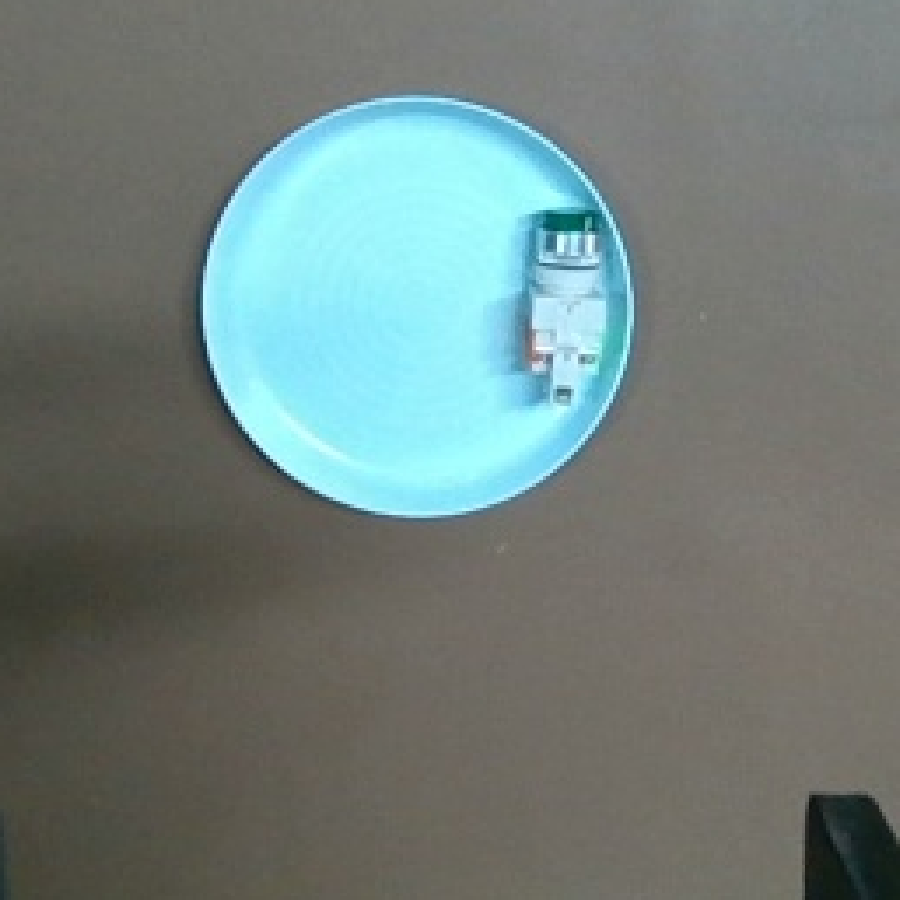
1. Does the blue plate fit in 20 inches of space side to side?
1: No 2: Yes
2
